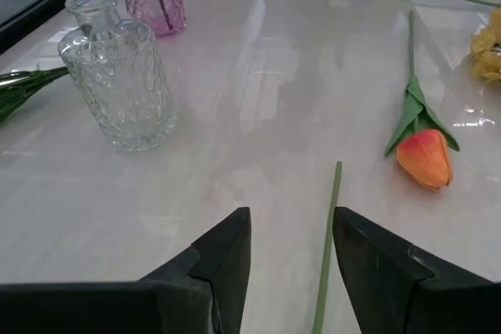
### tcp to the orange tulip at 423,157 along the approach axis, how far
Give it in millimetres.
Estimated 105 millimetres.

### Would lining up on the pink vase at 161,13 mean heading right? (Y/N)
N.

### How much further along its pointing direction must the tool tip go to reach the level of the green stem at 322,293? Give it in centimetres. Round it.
4 centimetres forward.

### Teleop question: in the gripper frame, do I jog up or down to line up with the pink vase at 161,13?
In gripper coordinates, pointing straight at the pink vase at 161,13 requires the gripper to move up.

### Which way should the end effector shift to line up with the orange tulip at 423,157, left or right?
It's right for the orange tulip at 423,157.

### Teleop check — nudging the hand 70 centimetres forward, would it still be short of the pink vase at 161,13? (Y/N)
N.

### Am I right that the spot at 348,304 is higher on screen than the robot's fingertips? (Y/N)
N.

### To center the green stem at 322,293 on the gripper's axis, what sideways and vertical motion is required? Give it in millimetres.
It's 24 millimetres right and 72 millimetres down in the gripper's frame.

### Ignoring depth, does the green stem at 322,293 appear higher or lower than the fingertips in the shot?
The green stem at 322,293 is lower in the shot.

